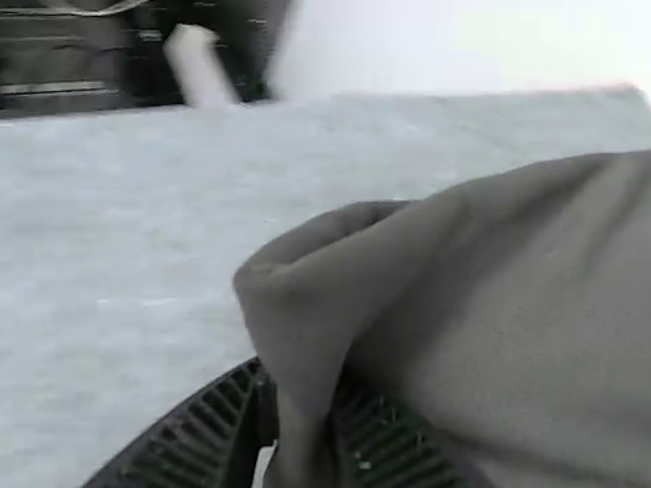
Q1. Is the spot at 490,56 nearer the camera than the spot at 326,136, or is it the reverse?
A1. spot at 326,136

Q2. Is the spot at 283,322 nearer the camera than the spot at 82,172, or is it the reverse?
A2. spot at 283,322

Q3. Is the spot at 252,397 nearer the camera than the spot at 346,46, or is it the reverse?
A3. spot at 252,397

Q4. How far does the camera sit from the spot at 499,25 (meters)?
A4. 0.765

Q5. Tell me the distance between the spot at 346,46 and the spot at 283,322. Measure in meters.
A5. 1.042

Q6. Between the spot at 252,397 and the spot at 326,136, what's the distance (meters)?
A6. 0.286

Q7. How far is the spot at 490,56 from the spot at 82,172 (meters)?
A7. 0.617

